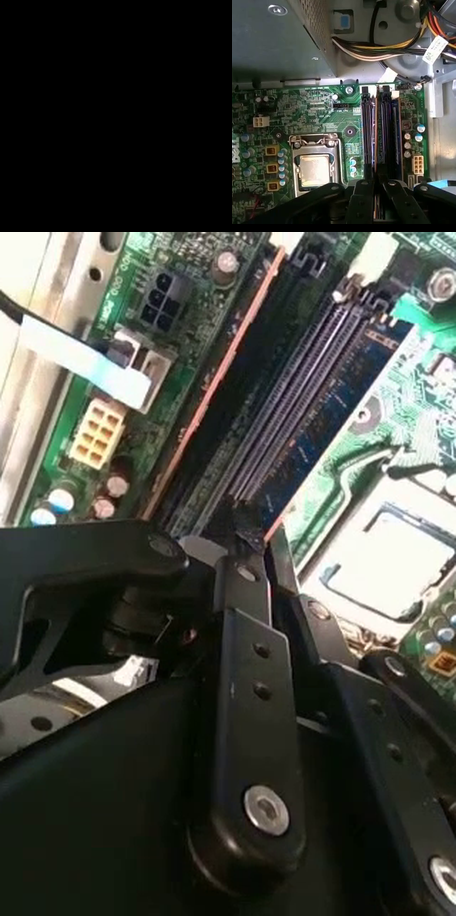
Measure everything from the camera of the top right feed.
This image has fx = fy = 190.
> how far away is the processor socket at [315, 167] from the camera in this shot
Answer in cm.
19.0
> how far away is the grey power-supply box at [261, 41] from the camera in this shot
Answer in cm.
9.2
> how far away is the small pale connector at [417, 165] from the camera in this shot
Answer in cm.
18.5
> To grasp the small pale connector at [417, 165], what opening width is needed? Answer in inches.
0.5
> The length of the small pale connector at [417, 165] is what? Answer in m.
0.021
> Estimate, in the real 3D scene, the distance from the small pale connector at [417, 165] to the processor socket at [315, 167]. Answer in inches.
4.1
